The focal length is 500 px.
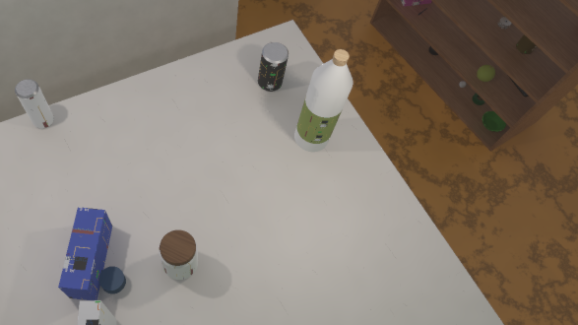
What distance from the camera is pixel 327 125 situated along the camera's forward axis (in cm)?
117.9

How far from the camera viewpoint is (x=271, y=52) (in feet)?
4.12

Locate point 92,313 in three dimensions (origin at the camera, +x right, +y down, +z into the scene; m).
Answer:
(-0.345, 0.265, 0.843)

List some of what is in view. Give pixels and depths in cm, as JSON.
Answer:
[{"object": "cap", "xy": [112, 280], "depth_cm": 102.4}, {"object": "can", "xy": [34, 103], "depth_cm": 111.1}, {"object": "bottle", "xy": [324, 102], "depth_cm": 110.1}]

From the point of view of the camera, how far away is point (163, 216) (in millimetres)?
1140

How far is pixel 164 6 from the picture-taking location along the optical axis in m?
1.65

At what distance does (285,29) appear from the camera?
1.46m

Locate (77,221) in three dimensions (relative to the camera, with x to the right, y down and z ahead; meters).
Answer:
(-0.440, 0.121, 1.005)

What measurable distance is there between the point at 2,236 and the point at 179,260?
42.7 centimetres

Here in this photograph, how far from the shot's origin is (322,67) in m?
1.07

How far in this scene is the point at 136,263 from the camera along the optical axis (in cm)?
107.8

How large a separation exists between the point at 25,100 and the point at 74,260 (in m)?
0.40

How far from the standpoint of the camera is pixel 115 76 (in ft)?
5.87
